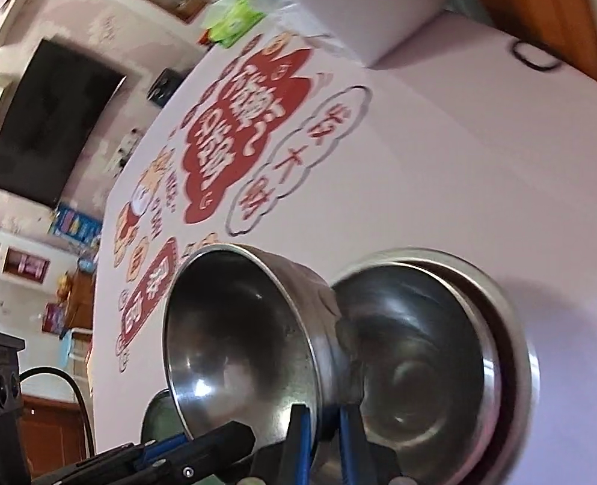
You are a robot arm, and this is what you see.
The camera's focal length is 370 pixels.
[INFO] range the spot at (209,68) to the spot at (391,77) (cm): 64
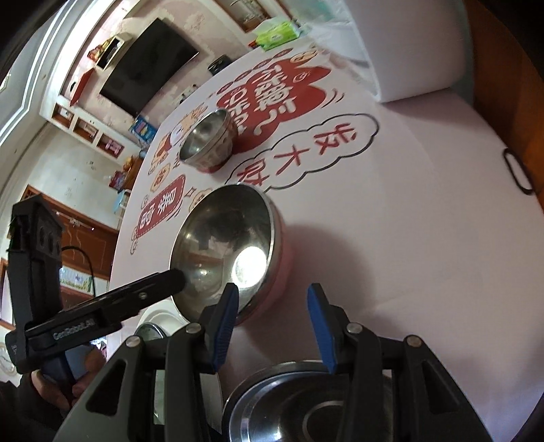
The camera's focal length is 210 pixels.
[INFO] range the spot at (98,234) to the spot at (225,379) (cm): 374
